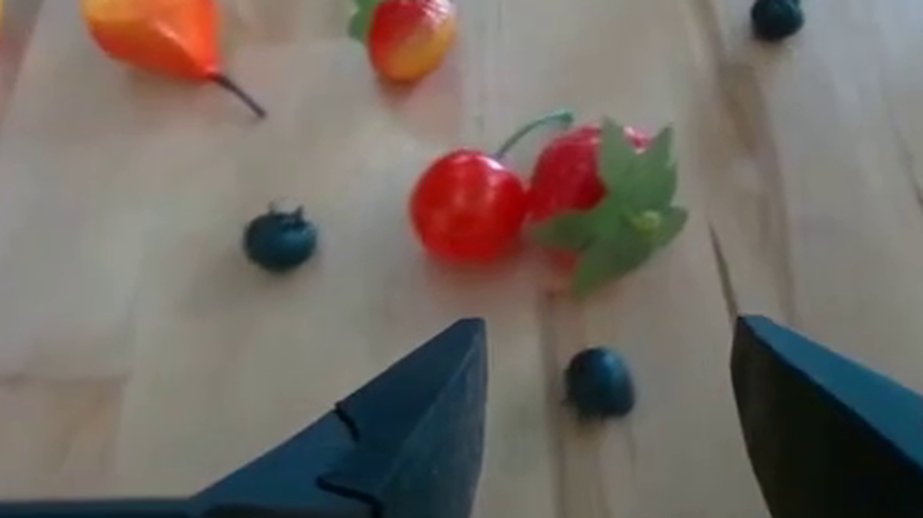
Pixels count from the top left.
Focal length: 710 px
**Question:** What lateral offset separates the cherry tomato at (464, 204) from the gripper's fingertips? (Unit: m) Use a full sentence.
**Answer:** For the fingers to line up with the cherry tomato at (464, 204), the hand should shift 0.030m to the left.

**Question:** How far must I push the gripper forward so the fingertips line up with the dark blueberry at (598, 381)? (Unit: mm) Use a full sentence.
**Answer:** Looking down the gripper's axis, the fingertips are behind the dark blueberry at (598, 381) by 28mm.

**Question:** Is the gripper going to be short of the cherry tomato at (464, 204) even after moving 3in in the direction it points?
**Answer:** no

